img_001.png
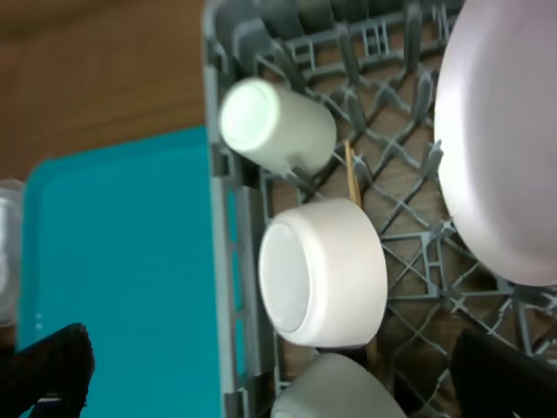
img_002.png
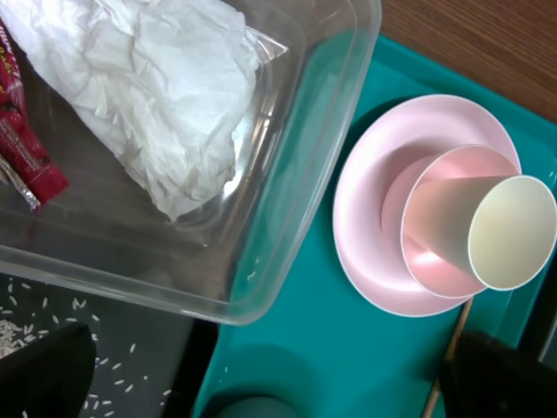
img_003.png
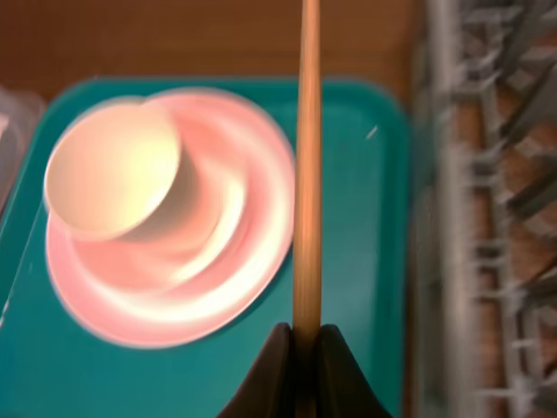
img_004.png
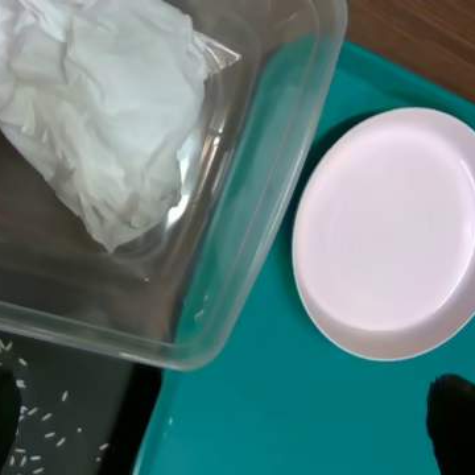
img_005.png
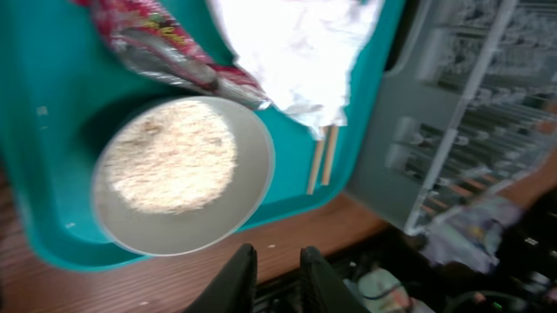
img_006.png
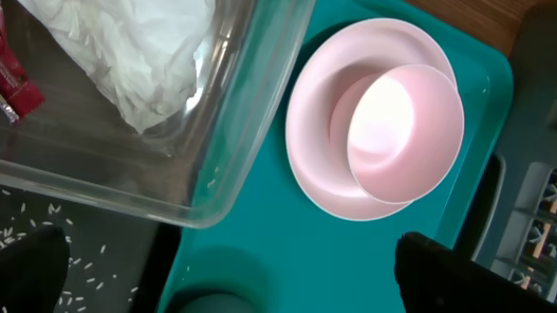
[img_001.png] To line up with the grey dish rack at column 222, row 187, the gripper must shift left.
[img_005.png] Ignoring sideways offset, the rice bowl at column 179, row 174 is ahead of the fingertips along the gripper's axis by 10.9 cm.
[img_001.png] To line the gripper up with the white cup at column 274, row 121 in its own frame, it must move 1.3 cm up.
